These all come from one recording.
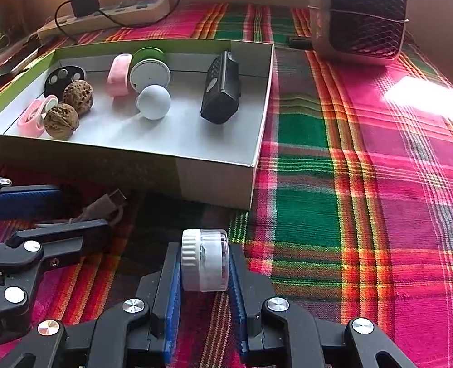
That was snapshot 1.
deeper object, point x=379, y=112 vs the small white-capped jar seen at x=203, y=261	Point x=379, y=112
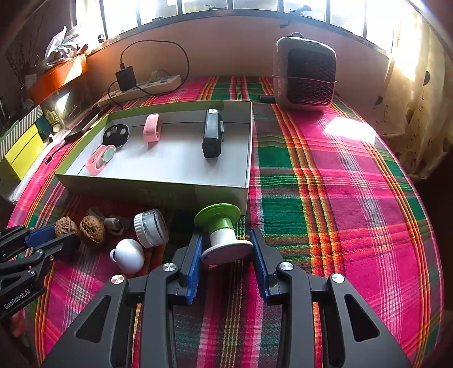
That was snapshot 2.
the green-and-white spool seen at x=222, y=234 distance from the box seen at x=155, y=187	6.3 cm
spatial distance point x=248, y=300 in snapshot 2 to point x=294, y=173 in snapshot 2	12.7 cm
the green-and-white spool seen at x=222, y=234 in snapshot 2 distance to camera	10.5 cm
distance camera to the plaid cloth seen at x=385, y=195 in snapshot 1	15.8 cm
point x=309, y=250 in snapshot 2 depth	11.8 cm
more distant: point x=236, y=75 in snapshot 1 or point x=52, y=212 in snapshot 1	Point x=236, y=75 in snapshot 1
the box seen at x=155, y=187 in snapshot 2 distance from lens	12.7 cm
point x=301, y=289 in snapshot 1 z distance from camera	12.3 cm
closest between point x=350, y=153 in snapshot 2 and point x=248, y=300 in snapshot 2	Point x=248, y=300 in snapshot 2
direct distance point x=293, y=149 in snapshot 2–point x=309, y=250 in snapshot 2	12.4 cm
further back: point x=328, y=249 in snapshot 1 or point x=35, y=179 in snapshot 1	Point x=35, y=179 in snapshot 1
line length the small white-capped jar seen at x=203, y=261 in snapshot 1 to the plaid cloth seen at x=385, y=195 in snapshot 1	12.4 cm
